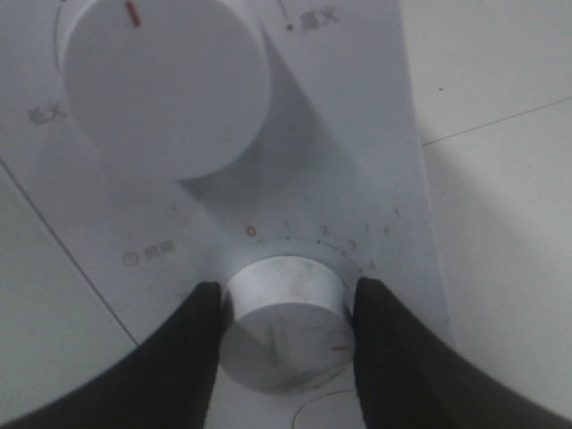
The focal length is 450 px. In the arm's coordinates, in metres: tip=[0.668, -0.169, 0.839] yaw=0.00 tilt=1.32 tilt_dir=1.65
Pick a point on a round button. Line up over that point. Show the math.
Round button: pixel (165, 76)
Going straight down, the gripper lands at: (286, 313)
Error right in the image ≈ -0.004 m
Error up in the image ≈ -0.002 m
Image right, in the arm's axes = (cos(yaw), sin(yaw)) = (cos(0.00), sin(0.00)) = (1.000, 0.000)
Image up, in the arm's axes = (-sin(yaw), cos(yaw)) = (0.000, 1.000)
Move = error right × image right + error up × image up = -0.004 × (1.000, 0.000) + (-0.002) × (0.000, 1.000) = (-0.004, -0.002) m
New position = tip + move = (0.668, -0.169) + (-0.004, -0.002) = (0.664, -0.171) m
Distance to move = √((-0.004)² + (-0.002)²) = 0.004 m
Lined up already (within 0.02 m)? 0.004 < 0.02, so yes
